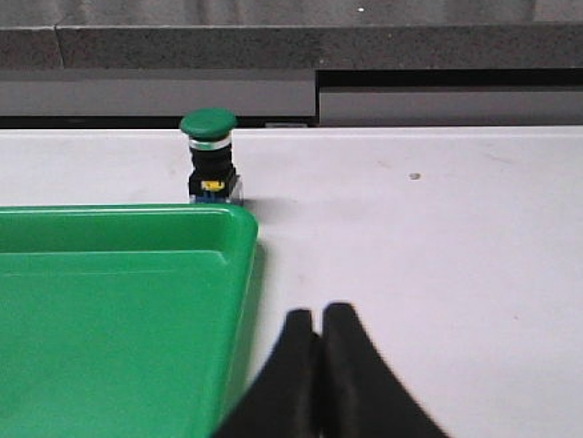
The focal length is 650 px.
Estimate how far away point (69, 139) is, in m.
0.59
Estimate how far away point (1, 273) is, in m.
0.42
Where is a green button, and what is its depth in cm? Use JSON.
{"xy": [205, 123], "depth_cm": 43.7}
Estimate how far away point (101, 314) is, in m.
0.39
